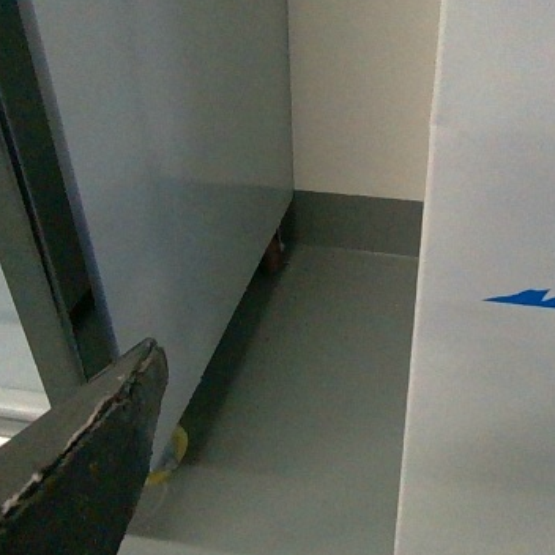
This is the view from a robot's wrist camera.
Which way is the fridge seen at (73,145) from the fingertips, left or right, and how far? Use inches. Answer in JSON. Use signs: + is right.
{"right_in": -7.4}
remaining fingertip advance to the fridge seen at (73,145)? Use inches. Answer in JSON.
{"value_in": 11.5}
